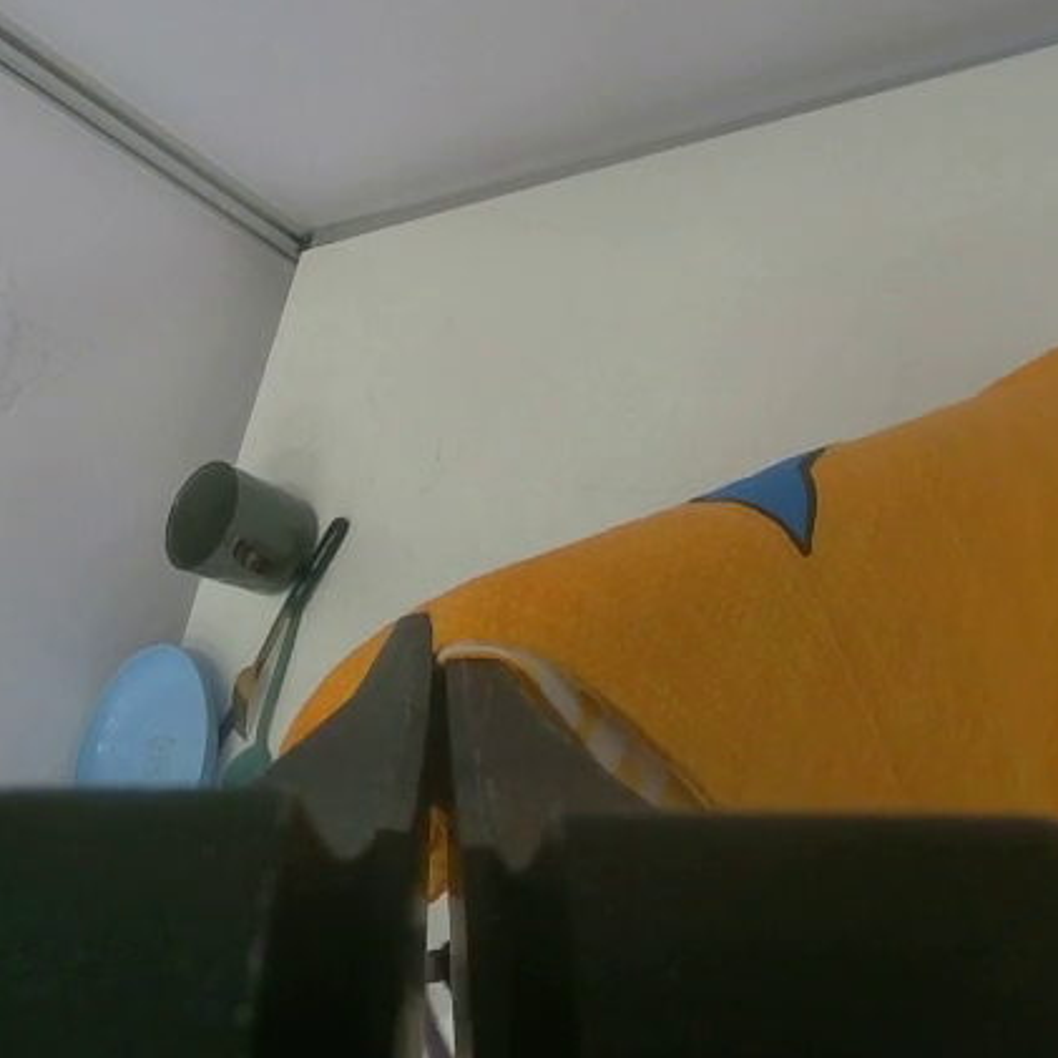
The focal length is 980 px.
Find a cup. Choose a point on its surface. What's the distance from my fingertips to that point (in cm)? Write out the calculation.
Where the fingertips would meet: pixel (433, 627), depth ≈ 14.9 cm
Cup: pixel (242, 534), depth ≈ 72.4 cm
Forward = object depth - fingertip depth = 72.4 - 14.9 = 57.5 cm
Right of the fingertips ≈ -14.6 cm
Down from the fingertips ≈ -0.1 cm
Distance = √(forward² + right² + down²) = √(57.5² + (-14.6)² + (-0.1)²) = 59.3 cm
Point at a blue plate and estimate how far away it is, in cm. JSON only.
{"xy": [152, 730], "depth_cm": 84.7}
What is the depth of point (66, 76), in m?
0.817
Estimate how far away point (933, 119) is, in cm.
55.8
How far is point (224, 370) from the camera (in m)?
0.969
